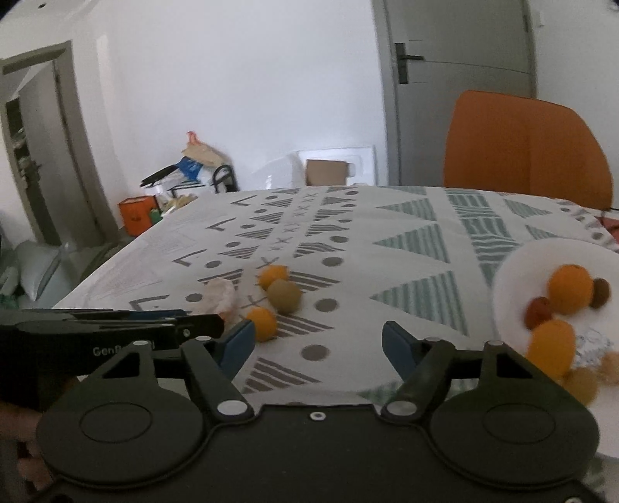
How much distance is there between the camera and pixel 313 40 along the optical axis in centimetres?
126.2

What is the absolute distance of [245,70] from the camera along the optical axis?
1.437 m

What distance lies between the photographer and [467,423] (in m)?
0.047

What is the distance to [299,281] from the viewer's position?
0.255 metres

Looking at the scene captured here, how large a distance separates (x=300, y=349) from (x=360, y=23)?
161.6cm

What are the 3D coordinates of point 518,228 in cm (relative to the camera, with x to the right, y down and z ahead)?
(23.4, -3.1, 27.8)

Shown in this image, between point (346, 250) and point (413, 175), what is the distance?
142.5cm

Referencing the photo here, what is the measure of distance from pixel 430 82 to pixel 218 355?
1.594 m

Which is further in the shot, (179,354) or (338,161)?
(338,161)

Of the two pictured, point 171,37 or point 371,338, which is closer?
point 371,338

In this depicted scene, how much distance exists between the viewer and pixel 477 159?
1.726 feet

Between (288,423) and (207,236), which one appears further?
(207,236)

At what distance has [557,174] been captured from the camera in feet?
1.630

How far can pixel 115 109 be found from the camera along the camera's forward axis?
5.802 feet

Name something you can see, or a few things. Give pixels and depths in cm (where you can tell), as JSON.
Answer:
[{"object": "large orange", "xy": [571, 290]}, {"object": "white plate", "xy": [515, 271], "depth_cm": 17.8}]

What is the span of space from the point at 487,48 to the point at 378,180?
102.4 centimetres

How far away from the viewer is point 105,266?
33.5 centimetres

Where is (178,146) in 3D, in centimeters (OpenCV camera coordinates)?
(-102.8, -79.7, 183.0)
